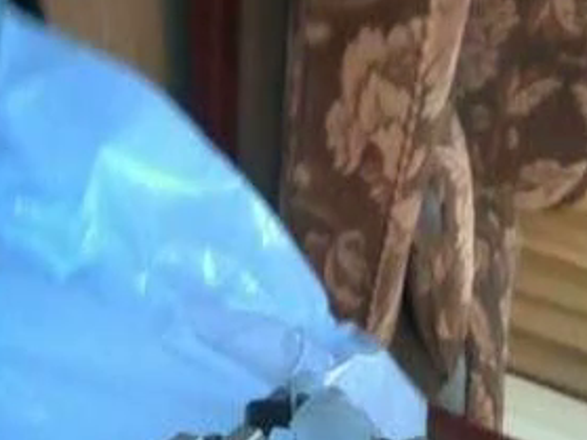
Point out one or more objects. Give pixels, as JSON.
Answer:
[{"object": "garbage bag", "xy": [36, 312]}]

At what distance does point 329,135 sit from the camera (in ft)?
3.124

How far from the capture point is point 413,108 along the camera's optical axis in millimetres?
933

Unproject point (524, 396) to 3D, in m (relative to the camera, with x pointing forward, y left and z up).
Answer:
(2.996, -0.982, -0.562)

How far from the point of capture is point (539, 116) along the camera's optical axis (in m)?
1.651

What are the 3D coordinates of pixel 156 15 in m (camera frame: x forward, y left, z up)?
(1.065, 0.217, 0.243)

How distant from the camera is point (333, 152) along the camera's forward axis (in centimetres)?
96.7

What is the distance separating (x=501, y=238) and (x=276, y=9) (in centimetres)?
102.4

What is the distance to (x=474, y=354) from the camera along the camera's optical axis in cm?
153.1

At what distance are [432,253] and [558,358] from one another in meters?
2.470

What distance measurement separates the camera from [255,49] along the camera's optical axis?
3.314 feet

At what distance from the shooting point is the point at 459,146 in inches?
56.51

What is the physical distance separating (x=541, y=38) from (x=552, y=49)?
0.129ft

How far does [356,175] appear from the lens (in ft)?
3.236
